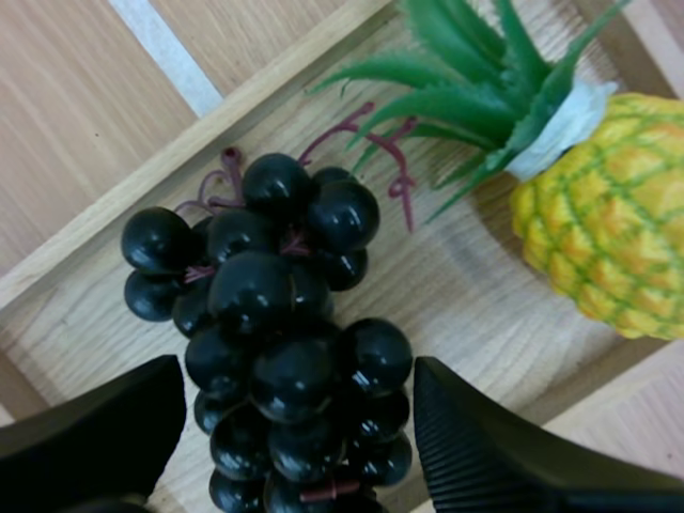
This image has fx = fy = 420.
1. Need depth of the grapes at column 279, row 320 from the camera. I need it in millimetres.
Roughly 98 millimetres from the viewpoint.
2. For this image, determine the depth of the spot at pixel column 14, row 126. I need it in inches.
Depth: 6.3 inches.
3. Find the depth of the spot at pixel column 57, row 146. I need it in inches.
Estimated at 6.3 inches.
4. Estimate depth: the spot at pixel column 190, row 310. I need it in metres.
Roughly 0.114 metres.
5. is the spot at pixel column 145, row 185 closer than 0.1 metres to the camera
no
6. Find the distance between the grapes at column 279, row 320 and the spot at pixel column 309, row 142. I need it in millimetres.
It's about 75 millimetres.
